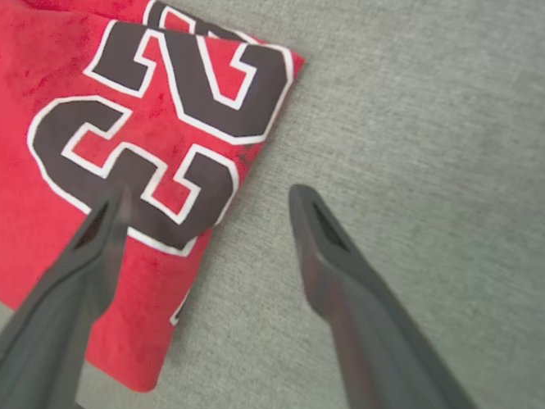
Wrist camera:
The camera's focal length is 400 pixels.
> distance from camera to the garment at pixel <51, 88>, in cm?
14.7 centimeters
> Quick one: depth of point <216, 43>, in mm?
144 millimeters
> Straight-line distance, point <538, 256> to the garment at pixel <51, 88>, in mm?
184 millimeters
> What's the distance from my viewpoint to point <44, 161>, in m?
0.139 meters
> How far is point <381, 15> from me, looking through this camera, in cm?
14.6 centimeters
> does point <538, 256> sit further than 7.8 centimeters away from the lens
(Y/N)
Y
